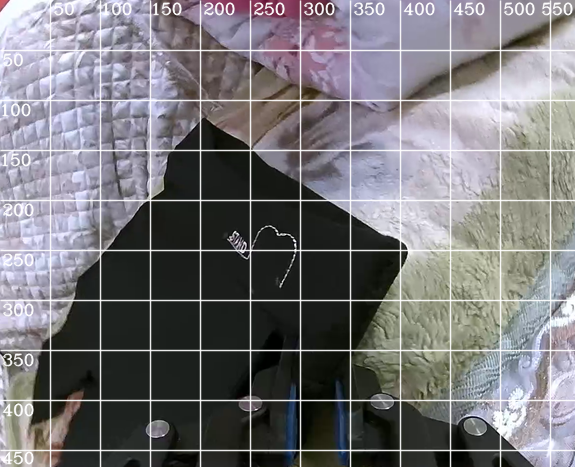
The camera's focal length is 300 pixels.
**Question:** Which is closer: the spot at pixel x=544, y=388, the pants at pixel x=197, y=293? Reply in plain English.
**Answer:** The spot at pixel x=544, y=388 sits closer.

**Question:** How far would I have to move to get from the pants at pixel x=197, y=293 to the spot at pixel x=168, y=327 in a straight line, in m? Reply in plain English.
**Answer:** It's about 0.038 meters.

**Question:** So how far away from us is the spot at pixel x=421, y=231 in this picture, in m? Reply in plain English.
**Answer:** Its depth is about 0.130 meters.

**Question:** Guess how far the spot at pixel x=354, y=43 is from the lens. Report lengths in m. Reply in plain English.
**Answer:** That's 0.170 meters.

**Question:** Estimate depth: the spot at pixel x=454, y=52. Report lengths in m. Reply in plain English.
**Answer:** 0.151 meters.

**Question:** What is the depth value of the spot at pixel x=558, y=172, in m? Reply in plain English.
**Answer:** It's roughly 0.095 meters from the lens.

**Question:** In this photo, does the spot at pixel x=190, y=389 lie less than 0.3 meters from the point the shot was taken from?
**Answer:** yes

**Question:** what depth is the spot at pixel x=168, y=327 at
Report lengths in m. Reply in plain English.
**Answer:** Roughly 0.198 meters.

